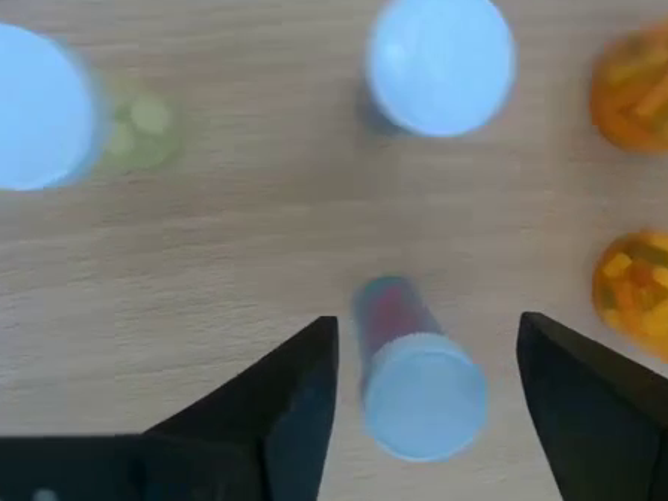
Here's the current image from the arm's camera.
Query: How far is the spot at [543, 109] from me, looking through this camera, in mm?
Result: 144 mm
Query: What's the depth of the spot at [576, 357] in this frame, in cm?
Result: 7.7 cm
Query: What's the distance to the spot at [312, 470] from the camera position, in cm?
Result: 8.8 cm
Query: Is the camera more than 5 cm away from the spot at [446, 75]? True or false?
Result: true
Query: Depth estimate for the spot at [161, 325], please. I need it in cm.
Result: 15.2 cm
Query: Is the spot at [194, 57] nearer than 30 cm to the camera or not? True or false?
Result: true
